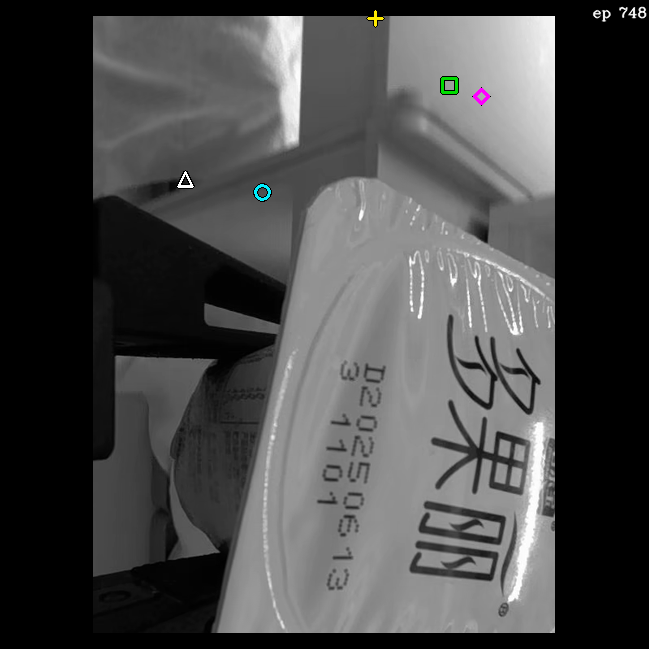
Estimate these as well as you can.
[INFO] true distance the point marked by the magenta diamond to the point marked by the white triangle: 425 mm
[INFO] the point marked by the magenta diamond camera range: 536 mm
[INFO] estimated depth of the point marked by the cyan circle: 542 mm
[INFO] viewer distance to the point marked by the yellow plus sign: 438 mm
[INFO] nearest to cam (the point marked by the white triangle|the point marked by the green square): the point marked by the green square
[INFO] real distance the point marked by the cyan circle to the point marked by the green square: 193 mm
